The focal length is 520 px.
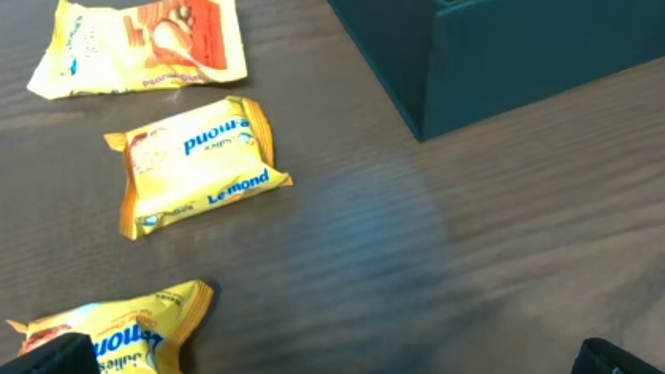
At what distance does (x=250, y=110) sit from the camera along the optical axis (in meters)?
0.258

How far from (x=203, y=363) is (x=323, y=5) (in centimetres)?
23.4

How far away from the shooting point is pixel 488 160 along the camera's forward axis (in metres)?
0.252

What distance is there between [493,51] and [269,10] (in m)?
0.166

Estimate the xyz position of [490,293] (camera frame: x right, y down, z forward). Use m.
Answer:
(0.065, 0.044, 0.213)

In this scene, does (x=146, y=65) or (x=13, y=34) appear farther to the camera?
(x=13, y=34)

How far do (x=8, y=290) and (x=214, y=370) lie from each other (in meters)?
0.106

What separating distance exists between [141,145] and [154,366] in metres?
0.108

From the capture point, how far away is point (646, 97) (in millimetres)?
269

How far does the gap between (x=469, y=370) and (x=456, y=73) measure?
125mm

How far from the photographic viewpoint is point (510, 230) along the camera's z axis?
0.229m

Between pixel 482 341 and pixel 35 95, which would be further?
pixel 35 95

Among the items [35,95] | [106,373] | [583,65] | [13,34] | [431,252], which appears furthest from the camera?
[13,34]

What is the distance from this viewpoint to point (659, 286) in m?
0.209

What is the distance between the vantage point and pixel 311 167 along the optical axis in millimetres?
258

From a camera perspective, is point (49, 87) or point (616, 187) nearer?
point (616, 187)

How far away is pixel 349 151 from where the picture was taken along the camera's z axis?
0.262m

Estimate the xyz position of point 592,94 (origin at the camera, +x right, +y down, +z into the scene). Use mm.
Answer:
(138, -49, 272)

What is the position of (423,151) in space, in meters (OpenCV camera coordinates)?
(0.046, -0.018, 0.259)

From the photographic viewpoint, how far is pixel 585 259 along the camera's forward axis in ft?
0.718

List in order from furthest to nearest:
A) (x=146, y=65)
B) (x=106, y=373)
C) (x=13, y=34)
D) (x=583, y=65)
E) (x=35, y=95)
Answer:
1. (x=13, y=34)
2. (x=35, y=95)
3. (x=146, y=65)
4. (x=583, y=65)
5. (x=106, y=373)

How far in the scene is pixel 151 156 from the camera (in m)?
0.241

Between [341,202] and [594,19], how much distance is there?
0.472 ft
